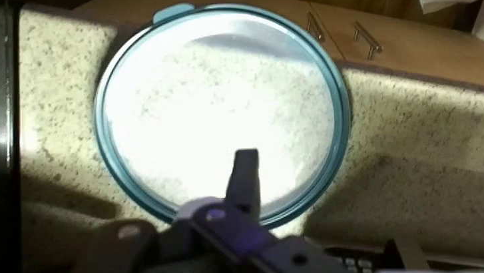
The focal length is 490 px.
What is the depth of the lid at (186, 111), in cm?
56.7
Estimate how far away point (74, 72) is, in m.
0.543
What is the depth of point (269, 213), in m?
0.643
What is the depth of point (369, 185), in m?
0.657
